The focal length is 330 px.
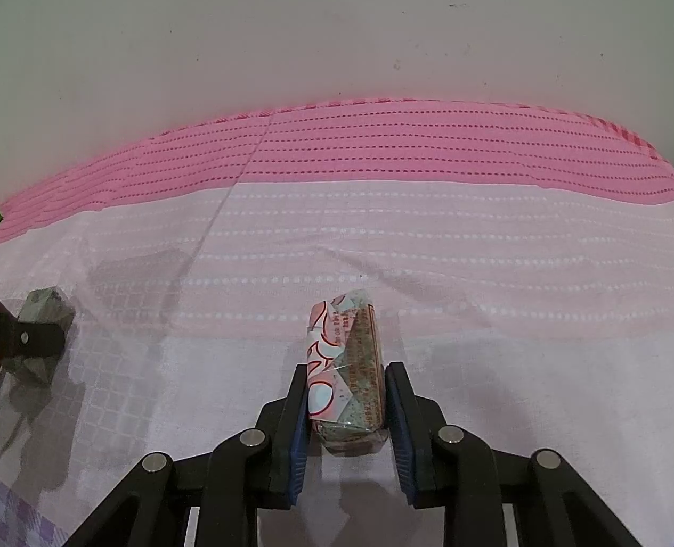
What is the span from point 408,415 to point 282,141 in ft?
0.84

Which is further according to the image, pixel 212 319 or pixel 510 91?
pixel 510 91

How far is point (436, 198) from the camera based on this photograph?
0.20 metres

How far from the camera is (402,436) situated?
7.7 centimetres

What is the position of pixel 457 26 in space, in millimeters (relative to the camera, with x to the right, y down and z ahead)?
(118, -252, 246)

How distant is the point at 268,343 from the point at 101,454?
3.98 inches

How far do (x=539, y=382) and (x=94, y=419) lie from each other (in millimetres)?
206

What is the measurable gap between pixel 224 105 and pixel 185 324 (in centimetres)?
27.9

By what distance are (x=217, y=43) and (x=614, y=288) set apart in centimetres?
40.1

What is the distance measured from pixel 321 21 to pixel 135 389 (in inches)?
13.36

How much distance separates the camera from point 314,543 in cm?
8.3

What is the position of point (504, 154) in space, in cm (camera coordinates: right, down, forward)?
(13.7, -10.1, 23.4)

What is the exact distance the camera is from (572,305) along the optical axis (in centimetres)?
13.4

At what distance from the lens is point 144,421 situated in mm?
117

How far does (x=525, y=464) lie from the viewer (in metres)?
0.06

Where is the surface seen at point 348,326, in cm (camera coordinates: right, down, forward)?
(0.4, 1.8, 10.7)

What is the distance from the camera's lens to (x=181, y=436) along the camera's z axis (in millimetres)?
113

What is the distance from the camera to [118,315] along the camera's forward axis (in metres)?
0.16

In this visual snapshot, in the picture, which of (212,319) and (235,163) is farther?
(235,163)

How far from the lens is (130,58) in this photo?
0.26 m

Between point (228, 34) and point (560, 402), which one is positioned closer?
point (560, 402)

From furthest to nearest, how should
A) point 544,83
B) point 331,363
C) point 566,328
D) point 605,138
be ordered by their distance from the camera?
1. point 544,83
2. point 605,138
3. point 566,328
4. point 331,363

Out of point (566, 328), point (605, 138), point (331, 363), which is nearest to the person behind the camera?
point (331, 363)
